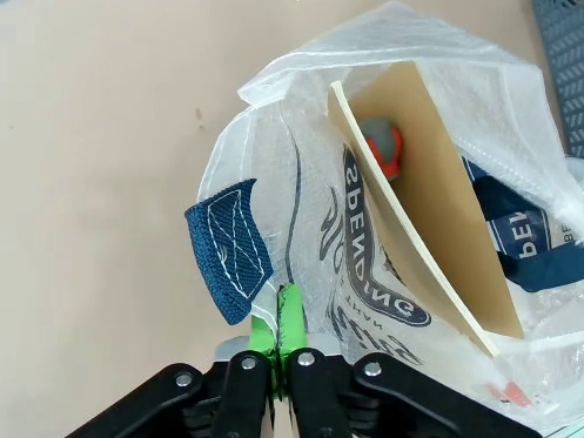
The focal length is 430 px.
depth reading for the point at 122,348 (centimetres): 36.4
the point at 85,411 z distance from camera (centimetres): 36.1
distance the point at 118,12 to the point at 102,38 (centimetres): 3.0
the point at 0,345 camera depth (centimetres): 34.9
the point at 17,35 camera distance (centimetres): 34.1
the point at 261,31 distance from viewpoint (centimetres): 37.1
